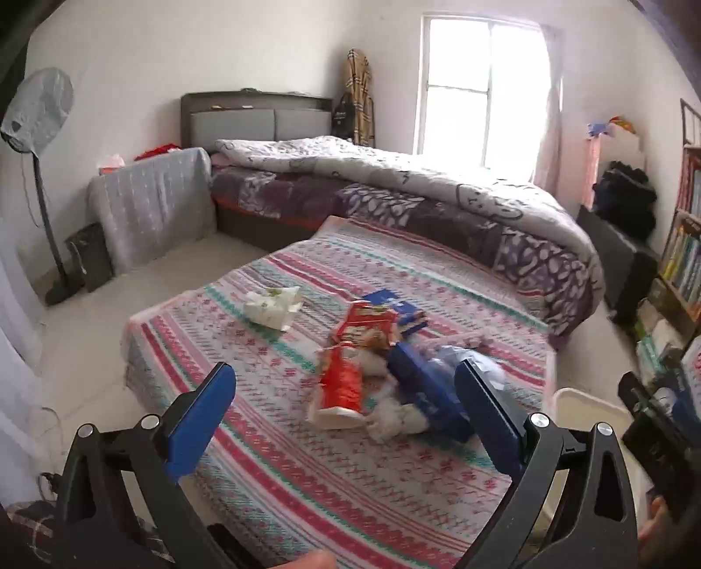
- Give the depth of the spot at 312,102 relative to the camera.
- 6.9 ft
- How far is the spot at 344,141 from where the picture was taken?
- 6.8 ft
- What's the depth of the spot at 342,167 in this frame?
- 3.1 ft
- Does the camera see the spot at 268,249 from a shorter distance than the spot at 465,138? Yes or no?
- yes
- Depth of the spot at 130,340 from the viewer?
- 1.2 ft
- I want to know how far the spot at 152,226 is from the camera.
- 3.6 ft
